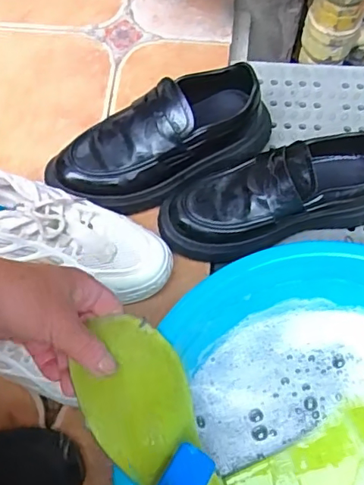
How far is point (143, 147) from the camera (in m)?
0.565
